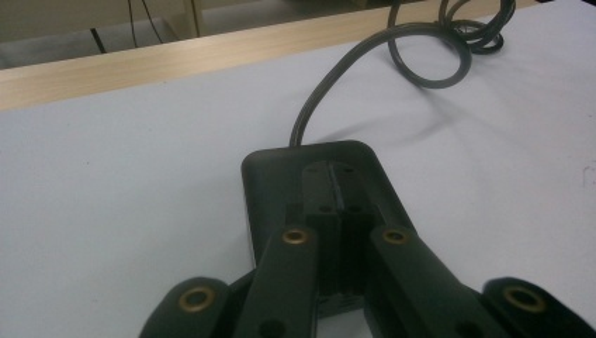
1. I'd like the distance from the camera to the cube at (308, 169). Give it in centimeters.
10.3
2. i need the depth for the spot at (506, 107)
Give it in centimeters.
26.4
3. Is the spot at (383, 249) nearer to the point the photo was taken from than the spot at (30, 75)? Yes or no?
Yes
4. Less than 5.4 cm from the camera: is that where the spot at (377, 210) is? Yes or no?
No
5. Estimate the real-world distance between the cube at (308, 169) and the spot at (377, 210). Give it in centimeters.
3.1
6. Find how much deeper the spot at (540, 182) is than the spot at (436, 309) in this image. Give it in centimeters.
16.0
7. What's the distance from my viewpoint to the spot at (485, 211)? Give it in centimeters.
19.1
